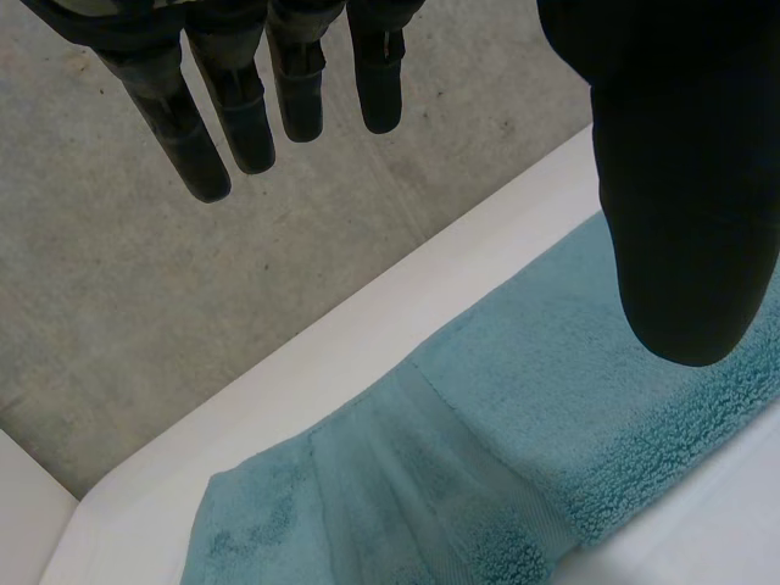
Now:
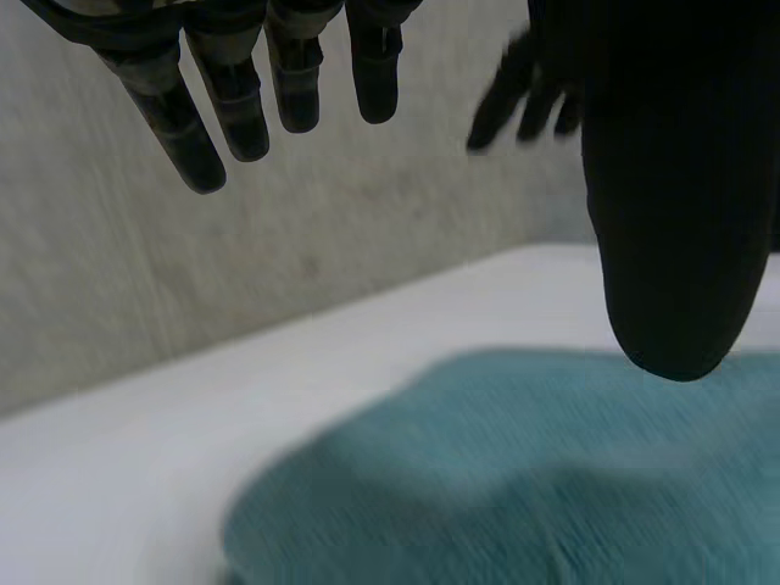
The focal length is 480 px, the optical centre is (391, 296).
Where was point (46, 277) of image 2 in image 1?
[322, 196]
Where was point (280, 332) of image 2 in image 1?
[502, 191]
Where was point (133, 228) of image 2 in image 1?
[366, 137]
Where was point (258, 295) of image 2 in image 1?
[473, 166]
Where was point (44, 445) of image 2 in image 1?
[383, 307]
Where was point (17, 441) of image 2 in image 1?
[359, 313]
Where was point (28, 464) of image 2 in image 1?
[386, 317]
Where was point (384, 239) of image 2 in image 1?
[564, 81]
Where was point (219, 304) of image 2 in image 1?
[445, 182]
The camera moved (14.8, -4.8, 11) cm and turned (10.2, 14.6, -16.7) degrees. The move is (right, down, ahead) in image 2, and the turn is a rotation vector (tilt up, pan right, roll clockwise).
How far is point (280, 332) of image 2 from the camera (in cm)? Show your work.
Match in image 1: (502, 191)
Lens distortion: small
Without the rotation = (502, 191) rotated by (-10.2, -14.6, 16.7) degrees = (390, 296)
Disparity in x = 390 - 280 = 110 px
Pixels from centre = 390 - 391 = -1 px
Depth = (focal length · move right - pixels from centre · move ahead) / disparity = (480 · 14.8 - (-1) · 11) / 110 = (7104 - (-11)) / 110 = 7115 / 110 = 64.7 cm
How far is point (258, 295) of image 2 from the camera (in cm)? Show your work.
Match in image 1: (473, 166)
Lens distortion: small
Without the rotation = (473, 166) rotated by (-10.2, -14.6, 16.7) degrees = (371, 265)
Disparity in x = 371 - 258 = 113 px
Pixels from centre = 371 - 391 = -20 px
Depth = (focal length · move right - pixels from centre · move ahead) / disparity = (480 · 14.8 - (-20) · 11) / 113 = (7104 - (-220)) / 113 = 7324 / 113 = 64.8 cm
